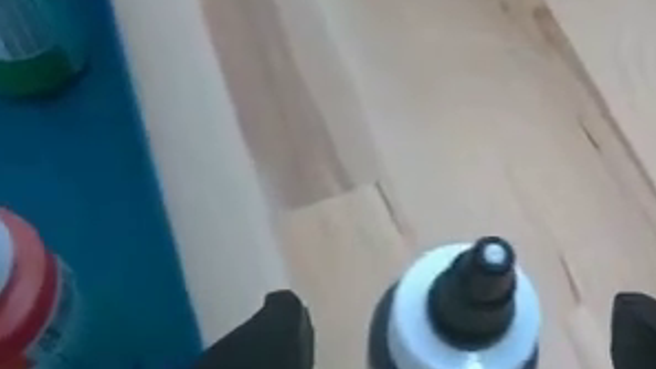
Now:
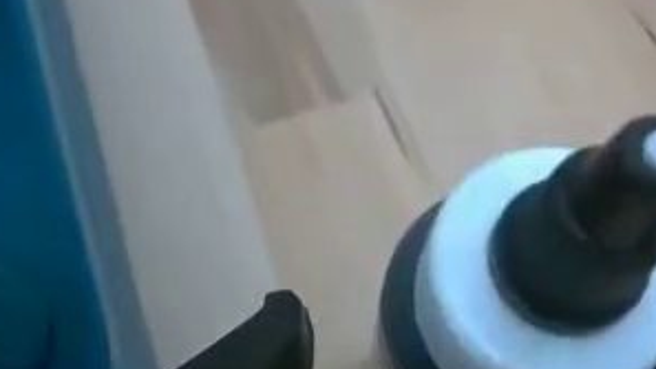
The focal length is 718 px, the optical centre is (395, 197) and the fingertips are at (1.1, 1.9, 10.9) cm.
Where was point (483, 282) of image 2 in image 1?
[422, 323]
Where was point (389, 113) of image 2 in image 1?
[388, 200]
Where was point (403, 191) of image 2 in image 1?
[397, 258]
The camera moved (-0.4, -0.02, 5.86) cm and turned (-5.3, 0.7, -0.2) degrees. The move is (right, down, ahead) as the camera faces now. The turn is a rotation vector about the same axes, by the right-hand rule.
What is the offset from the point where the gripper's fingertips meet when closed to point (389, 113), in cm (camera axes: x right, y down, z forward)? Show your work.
Same point in image 1: (388, 200)
Lens distortion: small
With the camera's turn undone = (388, 200) rotated by (5.3, -0.7, 0.2) degrees = (379, 133)
Disparity in y = 133 - 113 = 20 px
Pixels from centre = 133 - 197 = -64 px
Depth = (focal length * move down - pixels from centre * move ahead) / disparity = (718 * (-0.02) - (-64) * 5.86) / 20 = (-14.36 - (-375.04)) / 20 = 360.68 / 20 = 18.0 cm
Right of the camera = (x - centre x) * depth / focal length = (389 - 395) * 18.0 / 718 = -0.2 cm
Down from the camera = (y - centre y) * depth / focal length = (113 - 197) * 18.0 / 718 = -2.1 cm
Offset = (right, down, depth) - fingertips = (-0.2, -2.1, 18.0) - (1.1, 1.9, 10.9) = (-1.3, -4.0, 7.1) cm
Is that point where the fingertips would close? no
